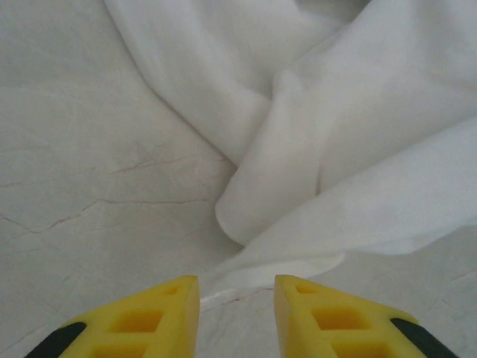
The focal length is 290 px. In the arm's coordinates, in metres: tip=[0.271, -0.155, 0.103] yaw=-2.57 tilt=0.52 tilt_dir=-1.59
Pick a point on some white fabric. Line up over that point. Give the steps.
White fabric: pixel (277, 71)
Going straight down, the gripper lands at: (193, 236)
Offset right in the image ≈ 0.050 m
Offset up in the image ≈ 0.098 m
Image right, in the arm's axes = (cos(yaw), sin(yaw)) = (cos(-2.57), sin(-2.57)) = (-0.841, -0.541)
Image up, in the arm's axes = (-sin(yaw), cos(yaw)) = (0.541, -0.841)
Move = offset right * image right + offset up * image up = 0.050 * (-0.841, -0.541) + 0.098 * (0.541, -0.841) = (0.011, -0.109) m
New position = tip + move = (0.271, -0.155) + (0.011, -0.109) = (0.282, -0.264) m
Length of the move = sqrt(0.011^2 + (-0.109)^2) = 0.110 m
Lined up before moving (within 0.02 m)? 0.110 >= 0.02, so no
